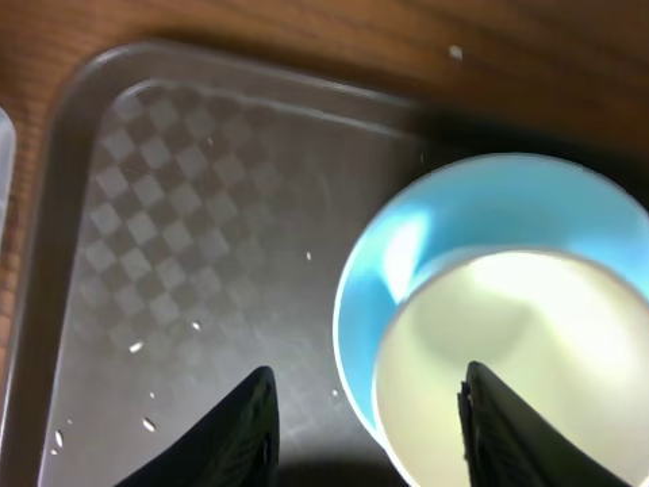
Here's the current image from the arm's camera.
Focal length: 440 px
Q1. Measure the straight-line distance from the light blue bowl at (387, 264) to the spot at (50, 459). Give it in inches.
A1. ~8.0 in

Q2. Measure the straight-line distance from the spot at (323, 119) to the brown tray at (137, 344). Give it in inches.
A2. ~5.4 in

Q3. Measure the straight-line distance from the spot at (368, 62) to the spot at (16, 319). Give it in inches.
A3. ~8.2 in

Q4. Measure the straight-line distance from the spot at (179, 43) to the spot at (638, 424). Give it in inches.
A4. ~8.9 in

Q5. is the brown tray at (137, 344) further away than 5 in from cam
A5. yes

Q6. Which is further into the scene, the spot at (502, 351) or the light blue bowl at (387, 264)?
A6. the spot at (502, 351)

